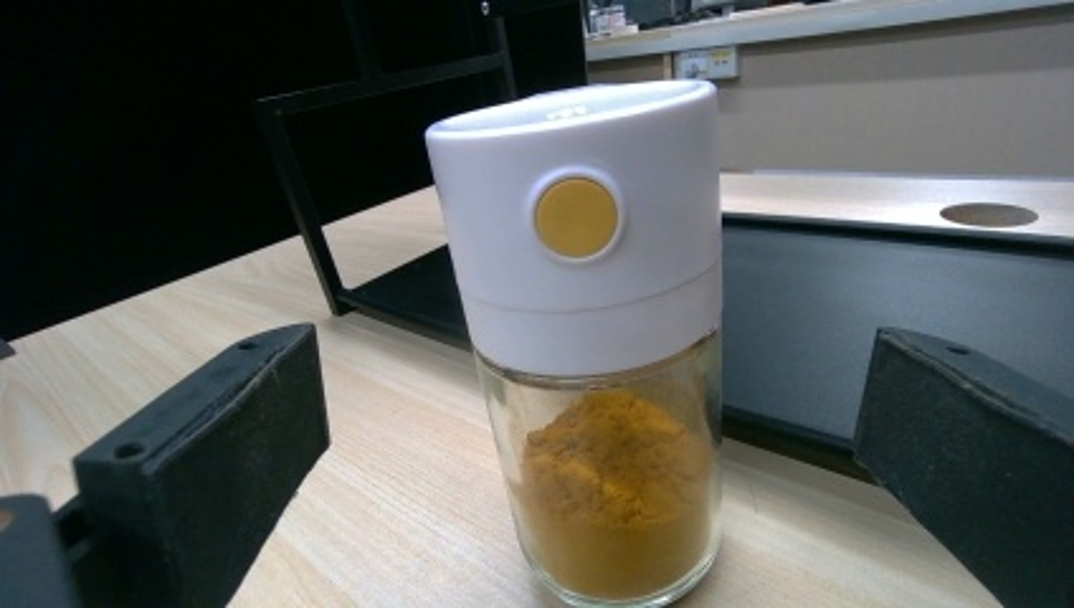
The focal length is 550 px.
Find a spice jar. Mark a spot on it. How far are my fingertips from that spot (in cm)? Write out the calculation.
Where the fingertips would meet: at (579, 336), depth ≈ 11.2 cm
Spice jar: at (576, 173), depth ≈ 9.9 cm
Ahead = object depth − fingertip depth = 9.9 − 11.2 = -1.3 cm
Right of the fingertips ≈ -0.2 cm
Down from the fingertips ≈ -3.0 cm
Straight-line distance = √(ahead² + right² + down²) = √((-1.3)² + (-0.2)² + (-3.0)²) = 3.3 cm
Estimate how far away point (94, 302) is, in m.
1.029
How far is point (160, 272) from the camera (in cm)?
108.9
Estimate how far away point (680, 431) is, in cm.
13.0
